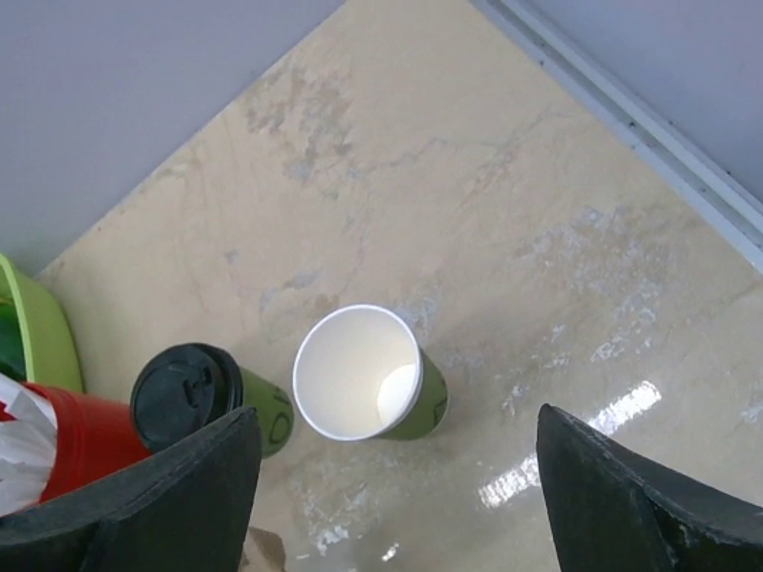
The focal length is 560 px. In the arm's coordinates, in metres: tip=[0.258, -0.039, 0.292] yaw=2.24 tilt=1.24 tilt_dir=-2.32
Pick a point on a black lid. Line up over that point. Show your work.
Black lid: pixel (187, 385)
Going straight down, the gripper lands at: (558, 499)
Offset right in the picture ≈ -0.231 m
Offset up in the picture ≈ 0.074 m
Picture right, in the arm's axes = (cos(yaw), sin(yaw)) = (cos(2.24), sin(2.24)) = (-0.620, 0.784)
Picture up, in the arm's axes = (-sin(yaw), cos(yaw)) = (-0.784, -0.620)
Move = offset right × picture right + offset up × picture up = -0.231 × (-0.620, 0.784) + 0.074 × (-0.784, -0.620) = (0.085, -0.227) m
Target = tip + move = (0.258, -0.039) + (0.085, -0.227) = (0.343, -0.266) m
Distance to move = √(0.085² + (-0.227)²) = 0.242 m
Lined up to begin with (within 0.02 m)? 0.242 ≥ 0.02, so no
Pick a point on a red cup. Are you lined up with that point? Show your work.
Red cup: pixel (99, 444)
Going straight down, the gripper lands at: (558, 499)
Offset right in the picture ≈ -0.304 m
Offset up in the picture ≈ 0.036 m
Picture right, in the arm's axes = (cos(yaw), sin(yaw)) = (cos(2.24), sin(2.24)) = (-0.620, 0.784)
Picture up, in the arm's axes = (-sin(yaw), cos(yaw)) = (-0.784, -0.620)
Move = offset right × picture right + offset up × picture up = -0.304 × (-0.620, 0.784) + 0.036 × (-0.784, -0.620) = (0.160, -0.261) m
Target = tip + move = (0.258, -0.039) + (0.160, -0.261) = (0.418, -0.300) m
Distance to move = √(0.160² + (-0.261)²) = 0.306 m
Lined up (within 0.02 m)? 0.306 ≥ 0.02, so no
